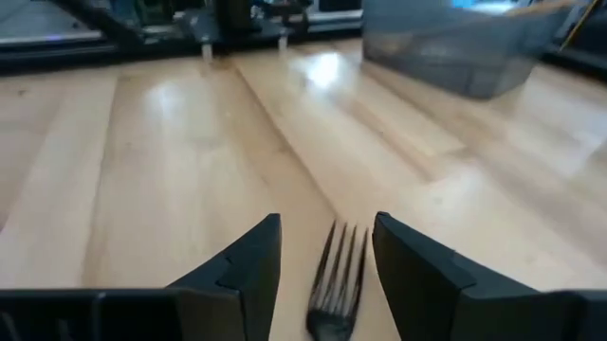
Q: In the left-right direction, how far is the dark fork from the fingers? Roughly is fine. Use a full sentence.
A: The left-right offset of the dark fork with respect to the end effector is 4 mm right.
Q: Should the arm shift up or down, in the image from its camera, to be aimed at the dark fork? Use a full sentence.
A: In image space, the end effector points at the dark fork after moving down.
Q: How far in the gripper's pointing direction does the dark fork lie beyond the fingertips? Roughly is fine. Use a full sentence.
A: In the pointing direction, the distance still to close between the jaws and the dark fork is 14 mm.
